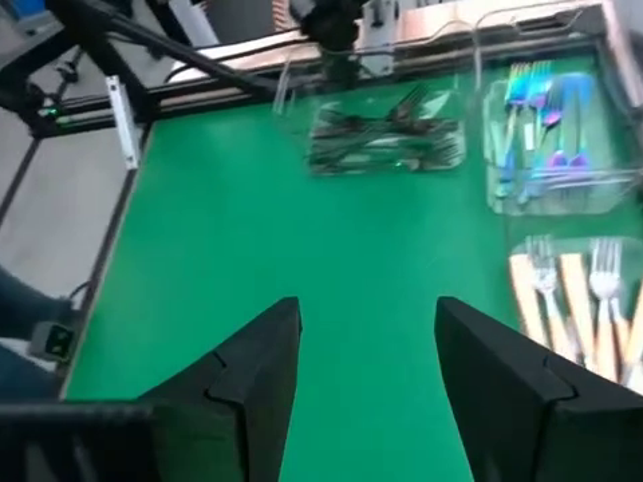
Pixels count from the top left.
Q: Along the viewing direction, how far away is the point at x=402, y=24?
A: That's 76.6 cm.
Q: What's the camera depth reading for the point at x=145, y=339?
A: Somewhere near 58.5 cm.
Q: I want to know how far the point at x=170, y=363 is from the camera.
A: Depth: 55.6 cm.
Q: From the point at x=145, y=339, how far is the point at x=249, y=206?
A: Straight line: 23.8 cm.
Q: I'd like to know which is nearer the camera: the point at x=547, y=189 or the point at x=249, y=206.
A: The point at x=547, y=189 sits closer.
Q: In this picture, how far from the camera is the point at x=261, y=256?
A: 60.5 cm from the camera.
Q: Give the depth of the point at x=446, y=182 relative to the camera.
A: 58.7 cm or so.
